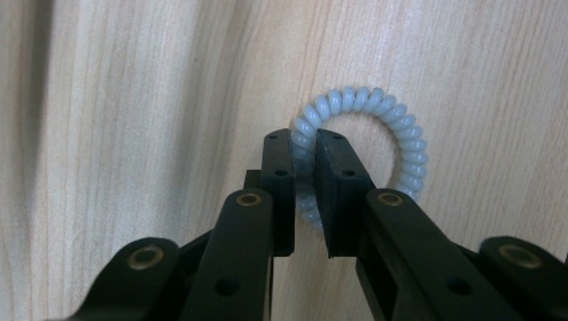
**Question:** From the camera, how far is the point at column 173, row 167? In inches, please.
**Answer:** 4.4

**Question:** distance from camera to the point at column 97, row 141? In inches, please.
**Answer:** 4.3

**Question:** what is distance of the wooden table @ column 134, row 100 to the camera
In inches, please.
**Answer:** 4.3

**Question:** Which lies at the greater depth: the point at column 351, row 250 or the point at column 188, row 38?
**Answer:** point at column 188, row 38

